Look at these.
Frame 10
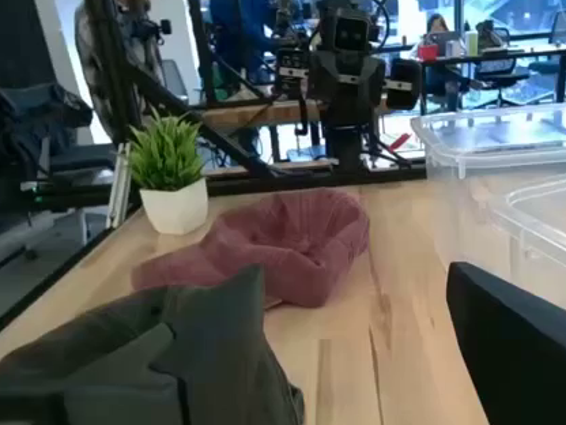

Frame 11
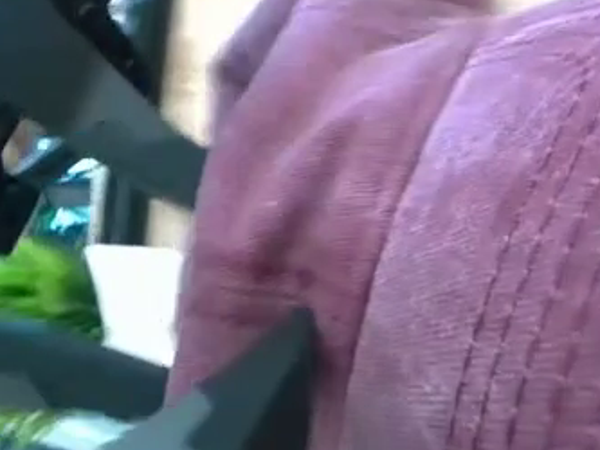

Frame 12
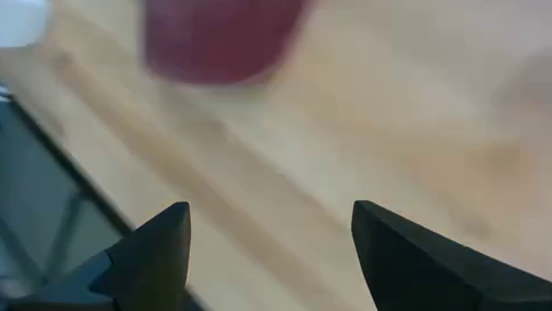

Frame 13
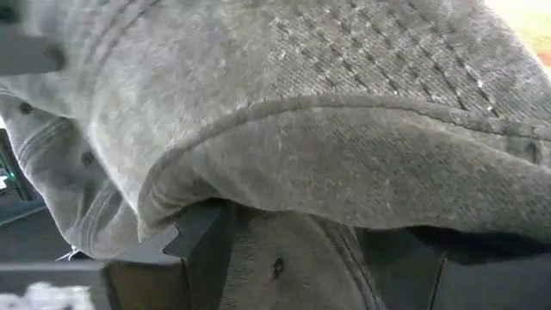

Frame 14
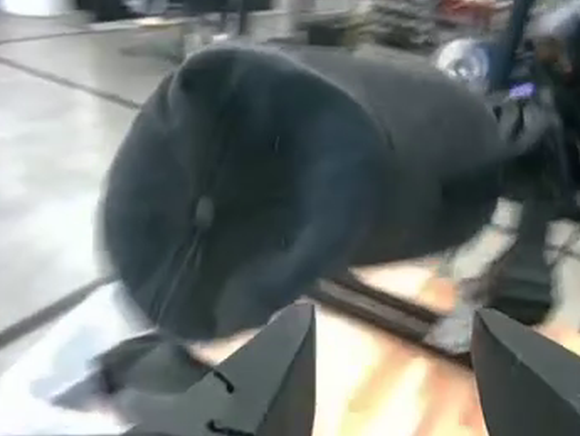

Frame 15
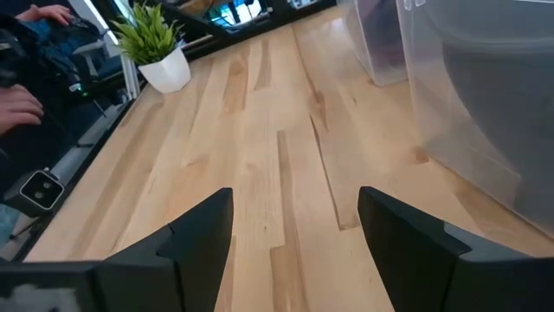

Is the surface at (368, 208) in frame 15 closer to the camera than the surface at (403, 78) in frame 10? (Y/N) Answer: Y.
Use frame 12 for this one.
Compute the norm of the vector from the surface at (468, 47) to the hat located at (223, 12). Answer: 154 millimetres.
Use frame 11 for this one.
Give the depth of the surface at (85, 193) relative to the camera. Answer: 502 millimetres.
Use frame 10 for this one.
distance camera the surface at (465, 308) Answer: 92 millimetres.
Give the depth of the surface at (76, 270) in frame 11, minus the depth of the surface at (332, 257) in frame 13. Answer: 201 millimetres.
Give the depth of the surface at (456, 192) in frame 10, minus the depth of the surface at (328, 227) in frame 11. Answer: 234 millimetres.
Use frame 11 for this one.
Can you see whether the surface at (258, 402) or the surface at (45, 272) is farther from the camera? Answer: The surface at (45, 272).
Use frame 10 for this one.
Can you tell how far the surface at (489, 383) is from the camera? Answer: 83 millimetres.
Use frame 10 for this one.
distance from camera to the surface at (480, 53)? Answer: 3411 millimetres.
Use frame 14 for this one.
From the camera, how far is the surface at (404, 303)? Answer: 777 millimetres.
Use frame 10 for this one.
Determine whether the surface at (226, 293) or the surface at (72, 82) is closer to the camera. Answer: The surface at (226, 293).
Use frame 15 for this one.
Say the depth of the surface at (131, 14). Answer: 500 millimetres.
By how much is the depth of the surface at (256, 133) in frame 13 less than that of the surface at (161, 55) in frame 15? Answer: 448 millimetres.
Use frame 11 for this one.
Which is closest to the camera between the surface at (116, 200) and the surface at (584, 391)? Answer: The surface at (584, 391).
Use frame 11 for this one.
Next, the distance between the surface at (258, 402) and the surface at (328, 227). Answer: 37 millimetres.
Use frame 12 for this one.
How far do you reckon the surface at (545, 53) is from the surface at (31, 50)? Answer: 447 millimetres.
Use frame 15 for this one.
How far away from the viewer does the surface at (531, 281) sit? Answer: 44 millimetres.
